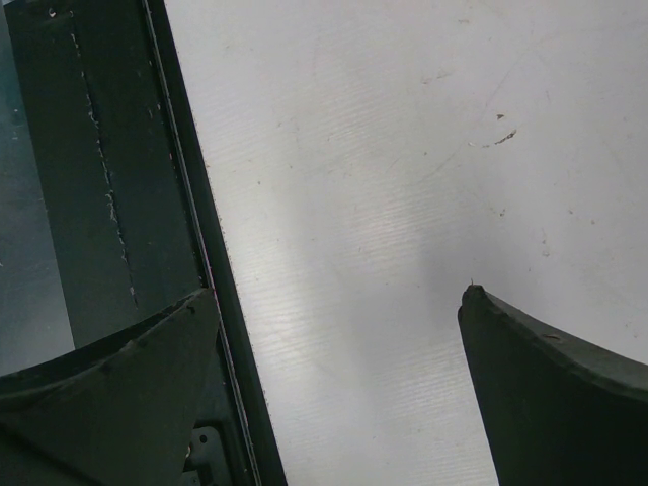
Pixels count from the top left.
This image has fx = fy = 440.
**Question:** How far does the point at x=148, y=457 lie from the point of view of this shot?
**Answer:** 9.7 centimeters.

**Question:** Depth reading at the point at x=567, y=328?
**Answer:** 30.6 centimeters.

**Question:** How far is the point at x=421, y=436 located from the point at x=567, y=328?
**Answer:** 13.4 centimeters.

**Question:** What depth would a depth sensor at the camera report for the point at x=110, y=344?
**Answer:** 9.7 centimeters.

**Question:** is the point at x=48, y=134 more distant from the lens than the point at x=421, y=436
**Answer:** Yes.

